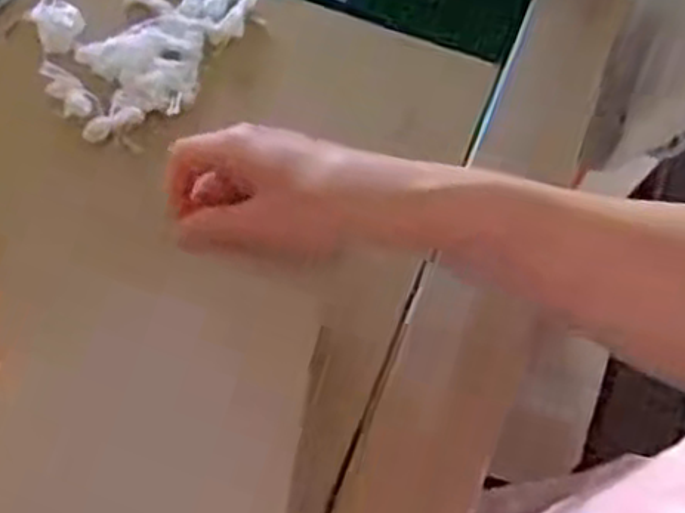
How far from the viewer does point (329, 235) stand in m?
0.46

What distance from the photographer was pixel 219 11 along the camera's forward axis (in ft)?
1.91

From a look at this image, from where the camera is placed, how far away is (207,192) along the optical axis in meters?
0.46

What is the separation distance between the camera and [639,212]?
0.45 m

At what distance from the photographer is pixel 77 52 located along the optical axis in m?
0.55
